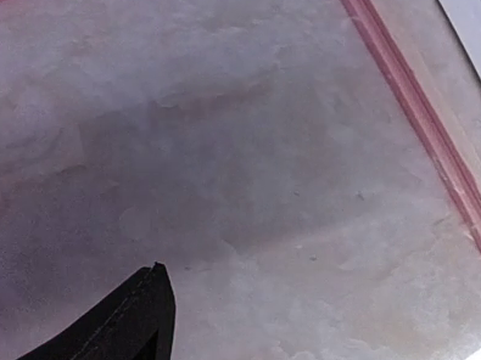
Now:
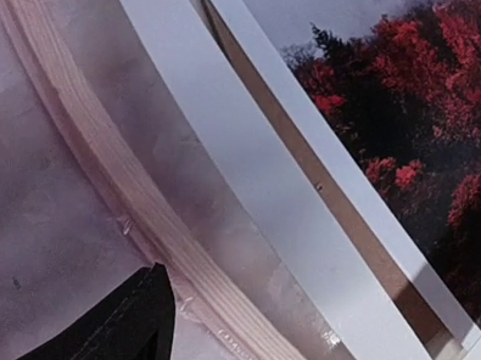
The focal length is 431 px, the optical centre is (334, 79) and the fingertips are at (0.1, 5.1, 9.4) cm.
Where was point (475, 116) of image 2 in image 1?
out of view
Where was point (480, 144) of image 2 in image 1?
out of view
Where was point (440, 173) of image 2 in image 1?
out of view
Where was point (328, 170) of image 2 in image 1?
out of view
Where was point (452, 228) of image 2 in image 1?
out of view
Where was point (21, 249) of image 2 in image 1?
[366, 176]
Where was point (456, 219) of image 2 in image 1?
out of view
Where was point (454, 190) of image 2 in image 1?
out of view
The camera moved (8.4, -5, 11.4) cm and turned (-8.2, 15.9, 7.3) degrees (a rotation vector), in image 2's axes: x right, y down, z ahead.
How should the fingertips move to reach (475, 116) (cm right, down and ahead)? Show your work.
In image 1: out of view, so can't triangulate
Depth ≈ 28.9 cm
Right of the camera ≈ 9.8 cm
Down from the camera ≈ 2.5 cm
From the fingertips = (right, down, depth) - fingertips = (9.8, 2.5, 28.9) - (0.1, 5.1, 9.4) = (9.7, -2.6, 19.5) cm
If I closed now, would that point be between the fingertips? no
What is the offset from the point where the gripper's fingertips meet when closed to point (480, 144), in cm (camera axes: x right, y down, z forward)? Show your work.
In image 1: out of view, so can't triangulate
Depth ≈ 28.2 cm
Right of the camera ≈ 10.0 cm
Down from the camera ≈ 4.4 cm
From the fingertips = (right, down, depth) - fingertips = (10.0, 4.4, 28.2) - (0.1, 5.1, 9.4) = (9.9, -0.7, 18.8) cm
If I closed now, would that point be between the fingertips? no
